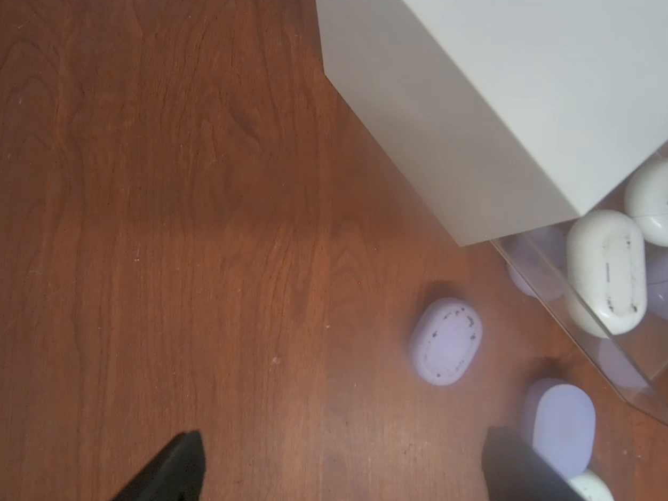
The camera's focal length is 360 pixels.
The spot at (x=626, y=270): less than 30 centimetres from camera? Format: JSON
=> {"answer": true}
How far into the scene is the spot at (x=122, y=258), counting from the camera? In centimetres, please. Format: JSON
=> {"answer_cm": 28.3}
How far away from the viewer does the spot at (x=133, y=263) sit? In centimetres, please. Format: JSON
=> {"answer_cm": 28.3}
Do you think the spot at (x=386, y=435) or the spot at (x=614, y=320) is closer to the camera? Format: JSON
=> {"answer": "spot at (x=614, y=320)"}
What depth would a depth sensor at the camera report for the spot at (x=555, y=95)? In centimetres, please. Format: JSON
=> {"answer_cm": 12.9}
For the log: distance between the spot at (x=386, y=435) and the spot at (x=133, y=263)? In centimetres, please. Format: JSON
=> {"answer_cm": 22.8}
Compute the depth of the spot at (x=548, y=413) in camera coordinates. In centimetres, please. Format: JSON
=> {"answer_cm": 24.5}
